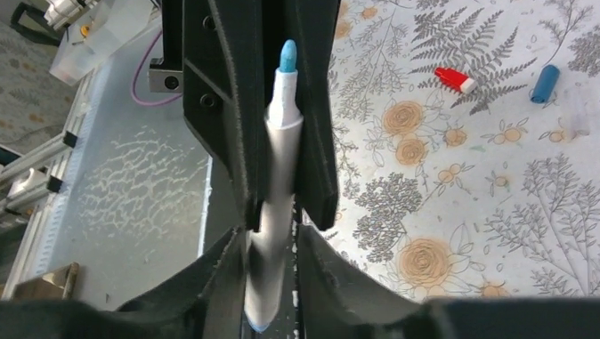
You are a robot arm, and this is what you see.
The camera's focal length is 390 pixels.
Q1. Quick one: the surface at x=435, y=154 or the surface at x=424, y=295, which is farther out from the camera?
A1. the surface at x=435, y=154

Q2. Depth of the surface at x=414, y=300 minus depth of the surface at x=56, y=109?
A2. -74.1in

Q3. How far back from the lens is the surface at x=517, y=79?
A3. 13.7in

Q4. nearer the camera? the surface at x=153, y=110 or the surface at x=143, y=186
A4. the surface at x=143, y=186

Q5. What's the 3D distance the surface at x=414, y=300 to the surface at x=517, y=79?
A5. 8.3in

